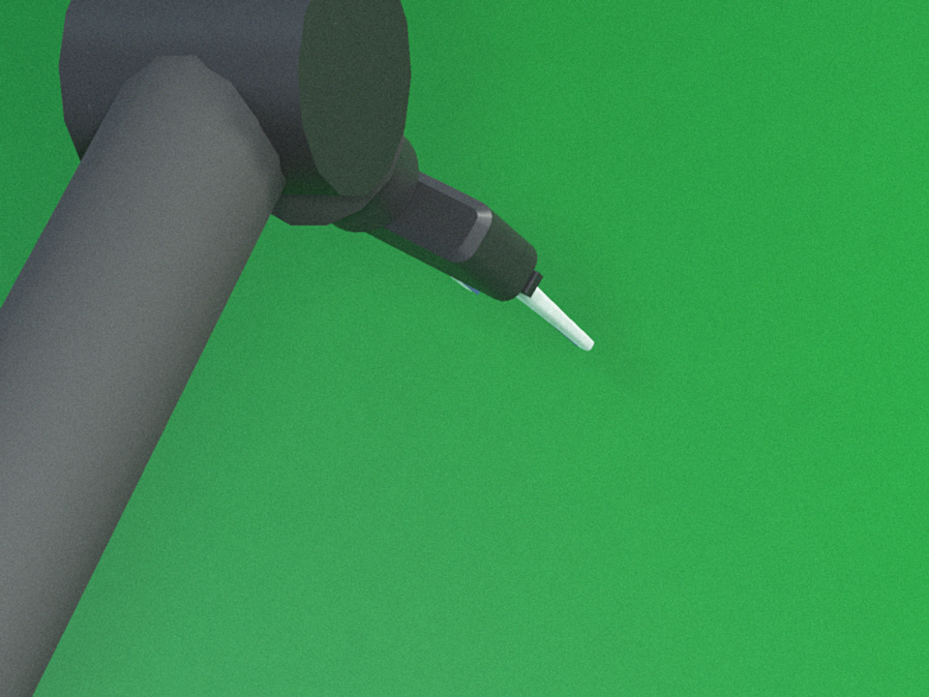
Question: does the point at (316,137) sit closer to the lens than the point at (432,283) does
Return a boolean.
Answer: True

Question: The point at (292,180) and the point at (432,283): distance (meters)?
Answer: Somewhere around 0.64 m.

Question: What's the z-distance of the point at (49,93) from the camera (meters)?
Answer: It's about 2.09 m away.

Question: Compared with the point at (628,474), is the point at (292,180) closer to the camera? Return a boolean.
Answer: True

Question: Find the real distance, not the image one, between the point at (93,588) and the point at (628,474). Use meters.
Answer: Roughly 0.28 m.

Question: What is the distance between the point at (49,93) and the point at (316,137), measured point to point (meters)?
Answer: It's about 0.86 m.

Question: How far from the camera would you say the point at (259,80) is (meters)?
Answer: Its depth is about 1.24 m.

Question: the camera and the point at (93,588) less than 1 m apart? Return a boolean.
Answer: False

